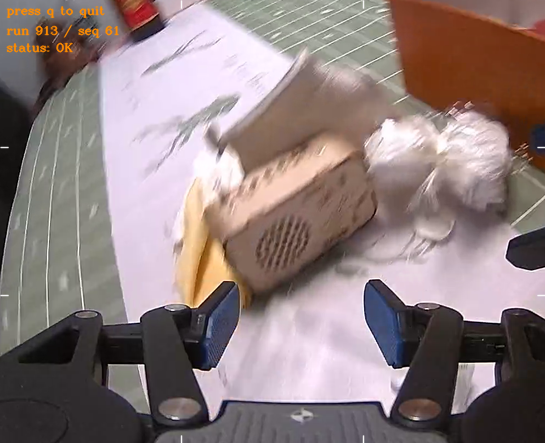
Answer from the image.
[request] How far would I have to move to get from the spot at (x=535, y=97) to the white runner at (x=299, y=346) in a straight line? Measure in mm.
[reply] ~238 mm.
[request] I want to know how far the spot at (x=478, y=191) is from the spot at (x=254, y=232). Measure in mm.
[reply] ~144 mm.
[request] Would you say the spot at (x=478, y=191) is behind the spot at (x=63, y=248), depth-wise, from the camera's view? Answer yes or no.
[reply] No.
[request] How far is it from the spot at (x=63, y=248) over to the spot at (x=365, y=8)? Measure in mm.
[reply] ~548 mm.
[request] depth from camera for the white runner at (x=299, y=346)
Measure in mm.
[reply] ~261 mm.
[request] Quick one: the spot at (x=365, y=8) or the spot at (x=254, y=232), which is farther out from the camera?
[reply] The spot at (x=365, y=8).
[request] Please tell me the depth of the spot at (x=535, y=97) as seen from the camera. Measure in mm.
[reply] ~234 mm.
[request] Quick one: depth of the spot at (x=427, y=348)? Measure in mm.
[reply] ~79 mm.
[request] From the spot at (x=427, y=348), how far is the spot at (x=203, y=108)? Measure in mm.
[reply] ~488 mm.
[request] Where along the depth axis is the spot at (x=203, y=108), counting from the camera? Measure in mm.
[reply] ~518 mm.
